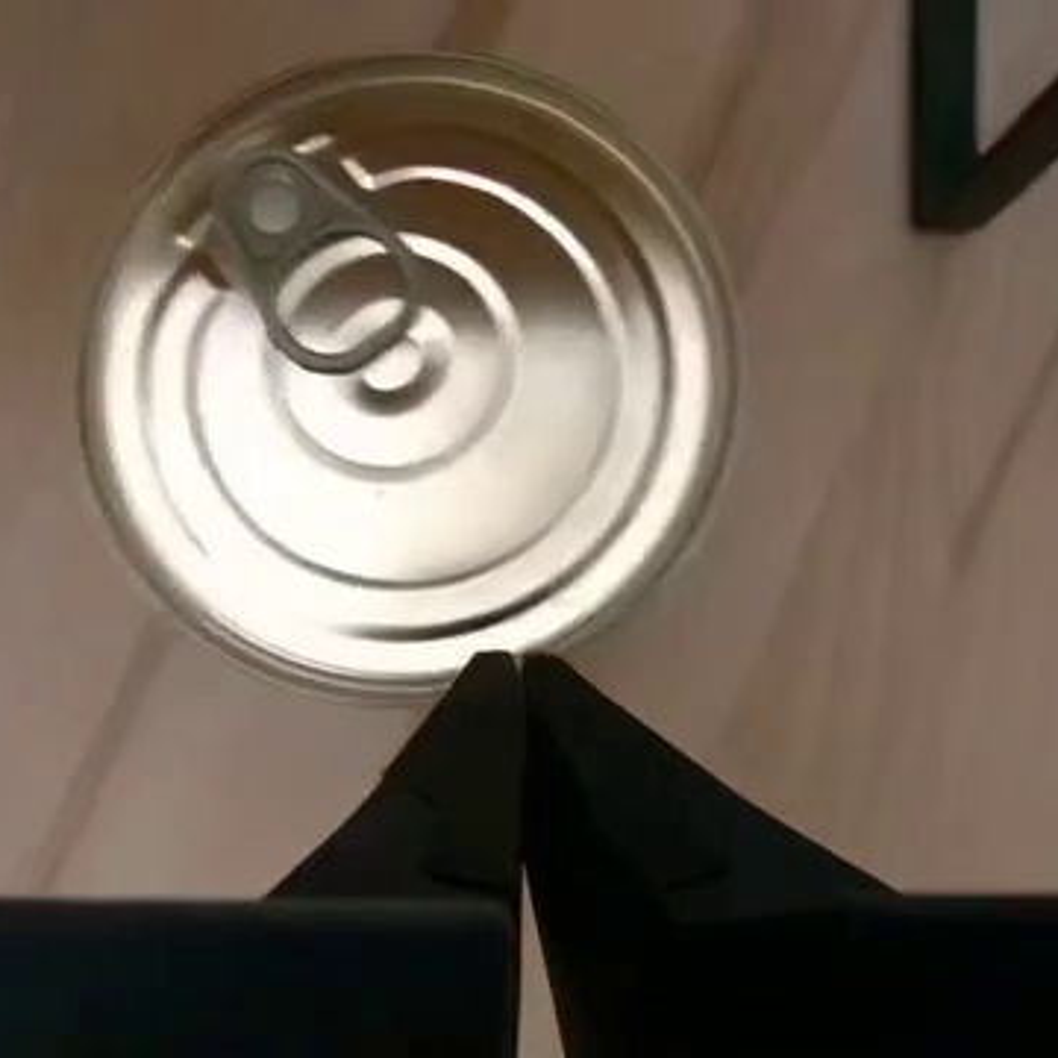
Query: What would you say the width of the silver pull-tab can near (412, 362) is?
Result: about 9.0 cm
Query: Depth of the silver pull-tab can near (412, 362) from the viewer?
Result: about 12.9 cm
